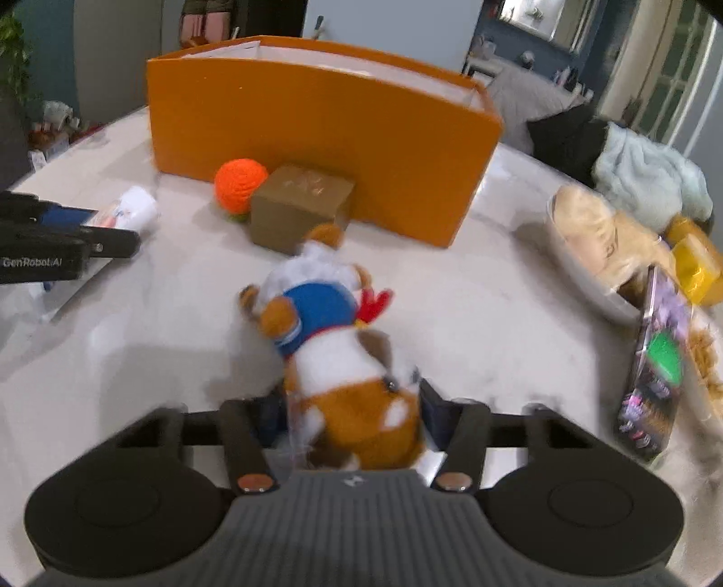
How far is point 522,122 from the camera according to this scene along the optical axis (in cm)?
73.3

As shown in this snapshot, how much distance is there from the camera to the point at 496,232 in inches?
12.04

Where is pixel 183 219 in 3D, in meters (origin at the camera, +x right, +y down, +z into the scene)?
(-0.136, -0.067, 0.236)

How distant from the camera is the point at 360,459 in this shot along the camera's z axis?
93mm

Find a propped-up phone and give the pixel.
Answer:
[655,365]

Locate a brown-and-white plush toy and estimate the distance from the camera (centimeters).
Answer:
[334,342], 10.9 centimeters

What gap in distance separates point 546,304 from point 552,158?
660 millimetres

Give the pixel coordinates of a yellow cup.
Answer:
(696, 266)

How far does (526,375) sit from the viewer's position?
20.2 cm

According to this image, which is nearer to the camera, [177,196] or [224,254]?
[224,254]

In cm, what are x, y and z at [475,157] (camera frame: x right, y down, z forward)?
(8.0, -9.9, 20.3)

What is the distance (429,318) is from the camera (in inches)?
8.58

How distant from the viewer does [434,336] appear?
209 millimetres

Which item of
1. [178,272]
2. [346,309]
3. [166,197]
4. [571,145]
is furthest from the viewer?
[571,145]

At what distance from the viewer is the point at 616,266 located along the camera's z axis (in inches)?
9.07

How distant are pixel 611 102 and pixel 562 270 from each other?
1803 mm

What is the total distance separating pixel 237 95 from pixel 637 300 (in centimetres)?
37.6

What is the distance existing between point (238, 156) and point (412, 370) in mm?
226

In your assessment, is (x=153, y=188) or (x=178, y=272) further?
(x=153, y=188)

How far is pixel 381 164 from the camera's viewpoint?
224mm
